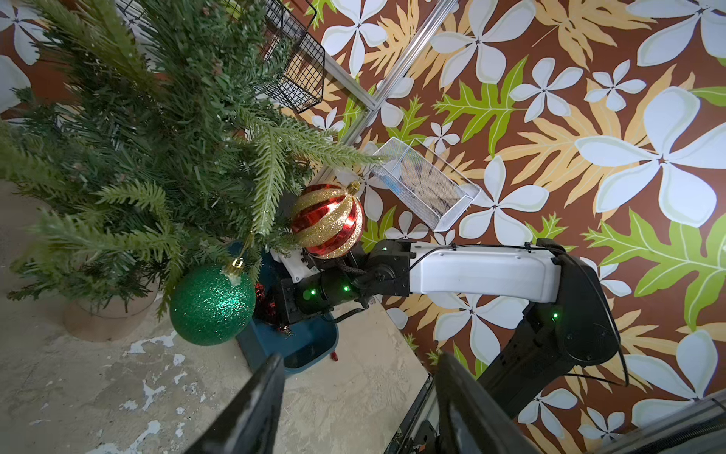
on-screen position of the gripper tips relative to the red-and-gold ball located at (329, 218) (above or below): below
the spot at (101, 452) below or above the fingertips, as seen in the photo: below
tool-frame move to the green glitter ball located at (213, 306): left: 0.102 m, then down: 0.038 m, then forward: 0.070 m
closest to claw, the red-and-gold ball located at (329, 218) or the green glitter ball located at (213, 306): the green glitter ball
